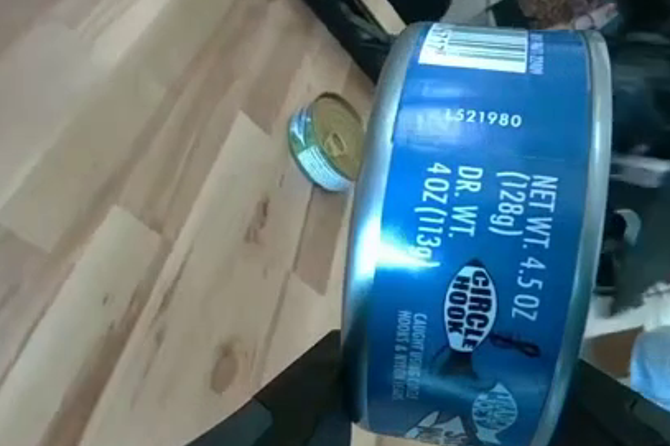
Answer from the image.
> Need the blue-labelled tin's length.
6.8 centimetres
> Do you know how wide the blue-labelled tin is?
3.5 centimetres
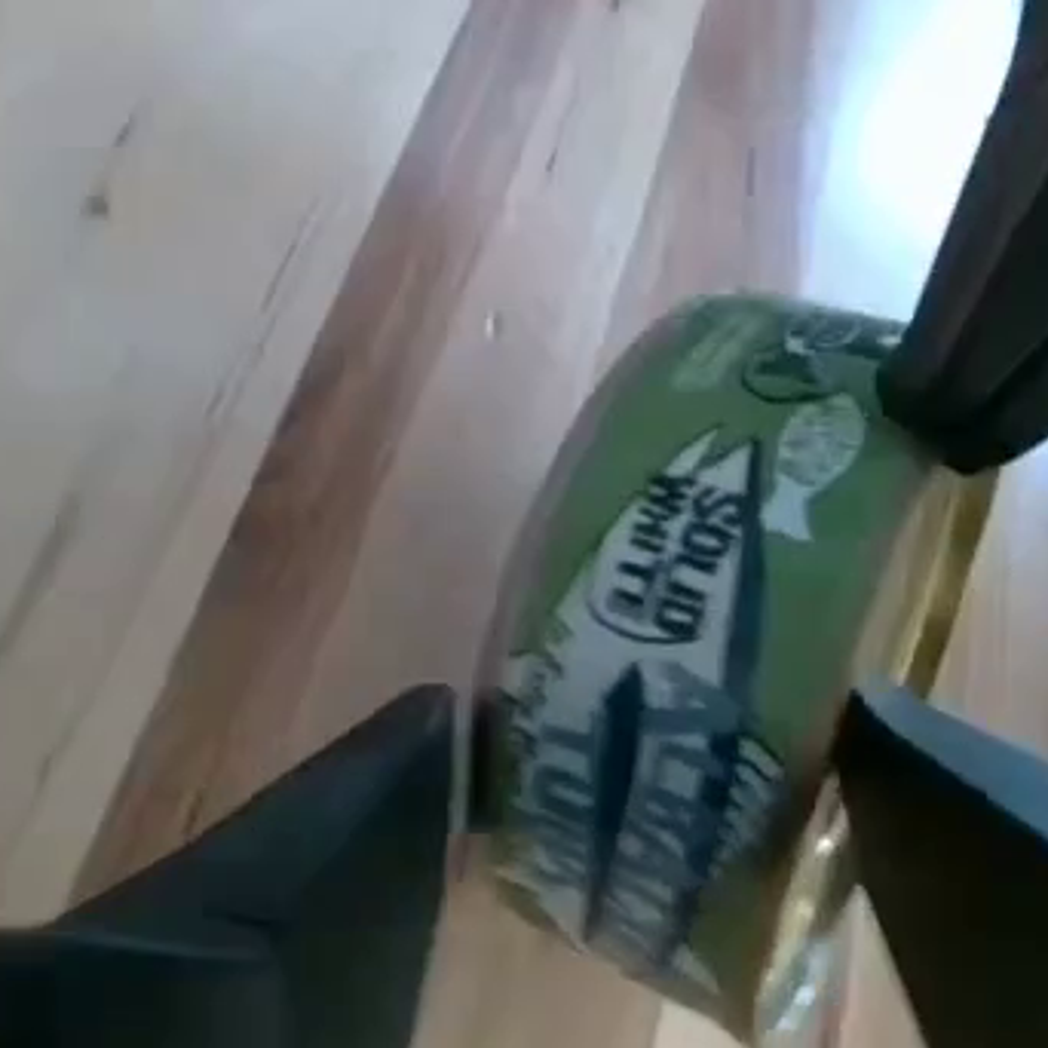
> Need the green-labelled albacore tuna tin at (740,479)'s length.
6.8 centimetres
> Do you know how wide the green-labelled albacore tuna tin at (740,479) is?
3.4 centimetres
